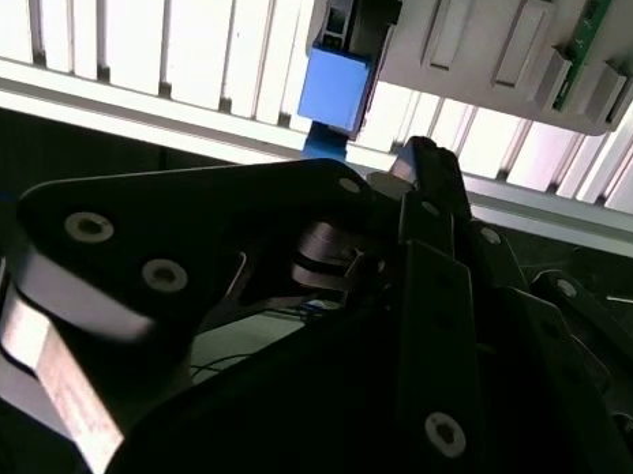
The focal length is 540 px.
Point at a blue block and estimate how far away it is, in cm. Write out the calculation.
Pixel: (330, 100)
Edge pixels: (324, 123), (342, 55)
Size in the image = √((342 - 324)² + (123 - 55)²) = 70 px
Actual size ≈ 2.6 cm
Depth = focal length · actual size / size in the image = 540 · 2.6 / 70 = 20.1 cm
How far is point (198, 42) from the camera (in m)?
0.34
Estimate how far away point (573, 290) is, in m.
0.12
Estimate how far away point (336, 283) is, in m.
0.11
